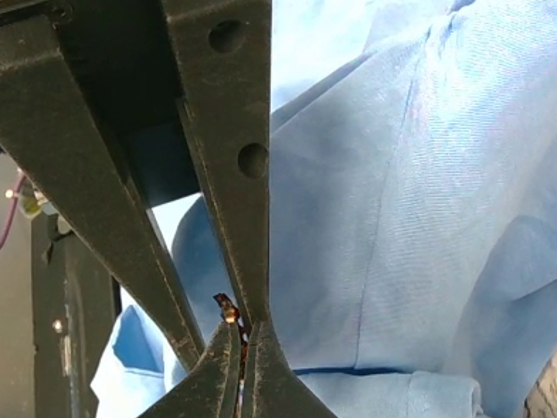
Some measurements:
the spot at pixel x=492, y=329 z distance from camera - 23.1 cm
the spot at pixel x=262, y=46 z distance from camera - 12.0 cm
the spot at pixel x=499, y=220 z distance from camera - 17.9 cm
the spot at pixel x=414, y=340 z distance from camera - 18.7 cm
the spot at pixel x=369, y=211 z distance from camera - 18.5 cm
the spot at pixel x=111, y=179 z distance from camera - 12.8 cm
